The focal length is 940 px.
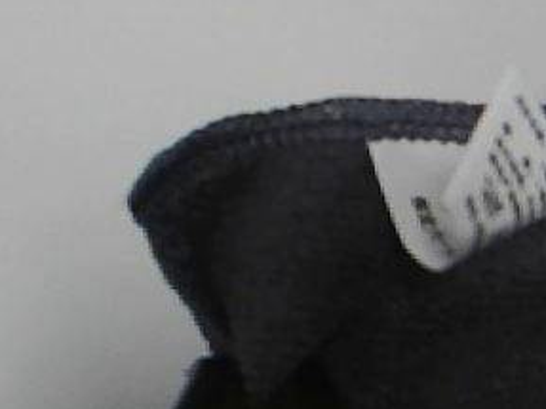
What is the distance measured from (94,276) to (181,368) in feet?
0.099

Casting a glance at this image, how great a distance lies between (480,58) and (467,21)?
0.045ft

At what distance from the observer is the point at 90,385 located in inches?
7.43

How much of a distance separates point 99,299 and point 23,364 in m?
0.021

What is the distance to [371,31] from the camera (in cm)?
25.1

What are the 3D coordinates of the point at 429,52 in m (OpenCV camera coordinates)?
(0.041, -0.040, 0.245)

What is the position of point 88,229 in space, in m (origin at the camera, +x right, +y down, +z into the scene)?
(-0.042, 0.006, 0.213)

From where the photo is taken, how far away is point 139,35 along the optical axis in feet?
0.827

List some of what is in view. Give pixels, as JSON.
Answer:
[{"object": "small pale tag", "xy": [480, 168]}]

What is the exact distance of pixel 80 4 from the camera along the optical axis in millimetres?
260

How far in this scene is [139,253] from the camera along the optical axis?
20.8cm

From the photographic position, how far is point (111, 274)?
0.205 m

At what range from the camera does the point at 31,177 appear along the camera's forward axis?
0.729ft

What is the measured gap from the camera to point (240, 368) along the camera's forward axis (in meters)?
0.112
